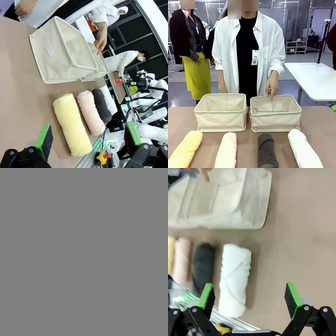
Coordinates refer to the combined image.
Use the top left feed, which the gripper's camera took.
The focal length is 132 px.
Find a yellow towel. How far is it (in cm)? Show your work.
Position in the image: (72, 124)
Edge pixels: (62, 129), (82, 122)
Size in the image = √((82 − 62)² + (129 − 122)²) = 21 px
True size ≈ 7.4 cm
Depth = focal length × true size ÷ size in the image = 132 × 7.4 ÷ 21 = 46.5 cm
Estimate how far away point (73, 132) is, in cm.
41.9
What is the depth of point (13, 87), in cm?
32.6
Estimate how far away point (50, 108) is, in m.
0.44
